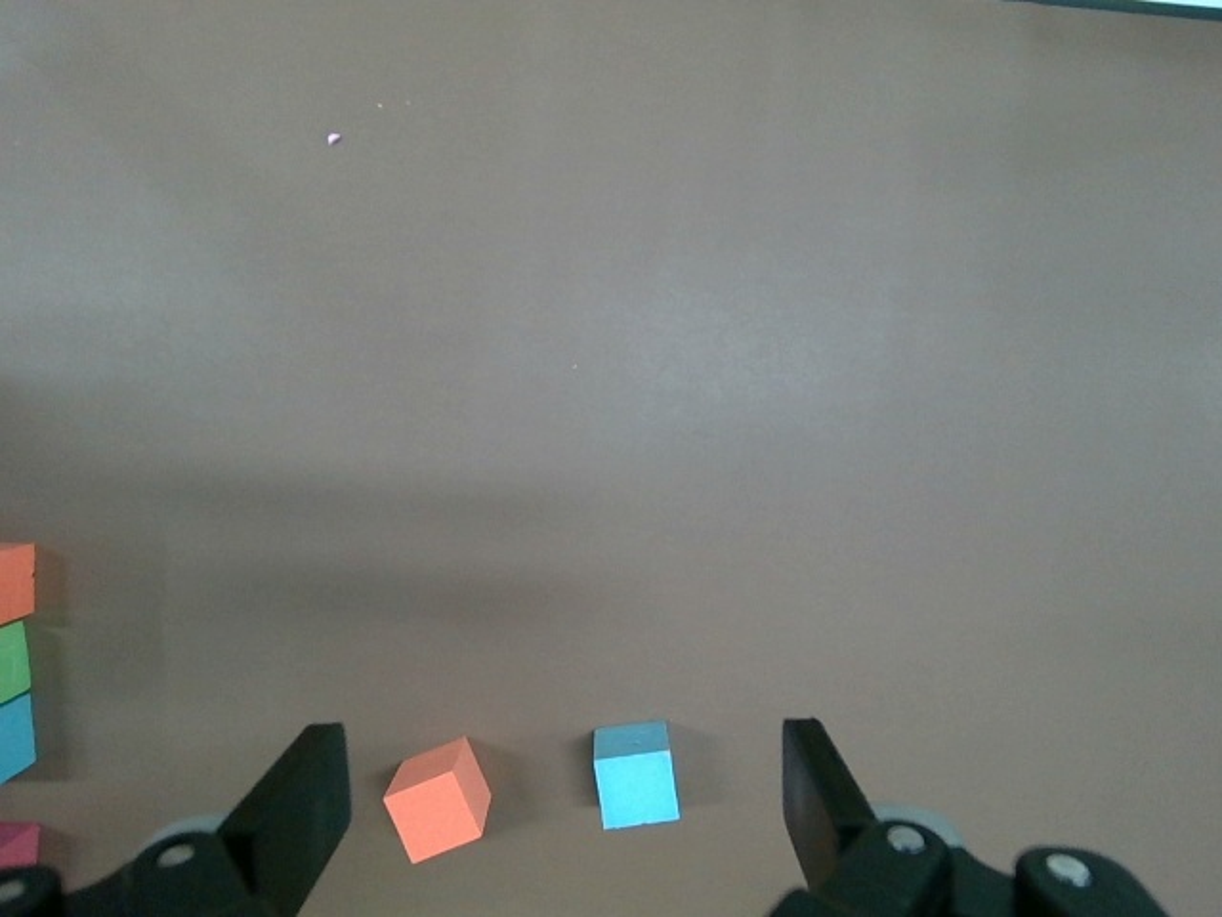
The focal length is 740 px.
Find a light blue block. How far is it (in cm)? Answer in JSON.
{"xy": [634, 768], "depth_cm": 57.9}
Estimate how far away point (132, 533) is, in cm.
61.3
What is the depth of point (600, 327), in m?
0.609
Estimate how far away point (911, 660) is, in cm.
63.4
